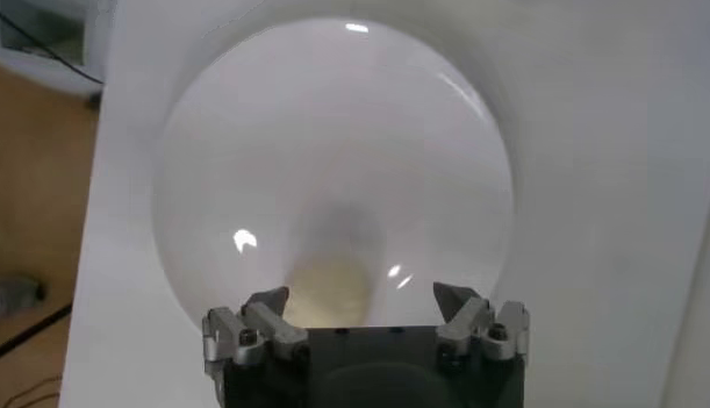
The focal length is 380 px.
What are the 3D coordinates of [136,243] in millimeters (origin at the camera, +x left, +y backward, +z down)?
(200, -345, 36)

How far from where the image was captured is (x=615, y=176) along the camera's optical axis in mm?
378

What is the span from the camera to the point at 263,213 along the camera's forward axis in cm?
35.0

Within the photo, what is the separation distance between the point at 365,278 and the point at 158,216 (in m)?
0.191

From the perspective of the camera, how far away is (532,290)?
380mm

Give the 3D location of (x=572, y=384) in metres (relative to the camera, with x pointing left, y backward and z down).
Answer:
(-0.224, -0.390, 0.186)

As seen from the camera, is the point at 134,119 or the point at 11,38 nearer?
the point at 134,119

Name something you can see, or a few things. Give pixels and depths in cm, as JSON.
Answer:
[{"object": "bun", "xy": [327, 293], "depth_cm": 35.4}, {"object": "plate", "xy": [327, 130], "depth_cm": 35.0}]

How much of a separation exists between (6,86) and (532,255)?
1.327 meters

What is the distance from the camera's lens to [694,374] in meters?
0.396

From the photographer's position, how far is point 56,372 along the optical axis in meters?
1.113

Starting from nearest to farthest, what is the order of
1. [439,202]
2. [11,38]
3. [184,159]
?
1. [184,159]
2. [439,202]
3. [11,38]

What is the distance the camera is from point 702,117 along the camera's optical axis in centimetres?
38.0

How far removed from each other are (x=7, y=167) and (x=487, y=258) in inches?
50.36

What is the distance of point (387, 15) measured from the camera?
352 millimetres

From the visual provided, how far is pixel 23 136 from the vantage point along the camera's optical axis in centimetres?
102.7

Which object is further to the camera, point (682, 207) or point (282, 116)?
point (682, 207)

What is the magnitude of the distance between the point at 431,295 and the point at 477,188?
11.0 centimetres
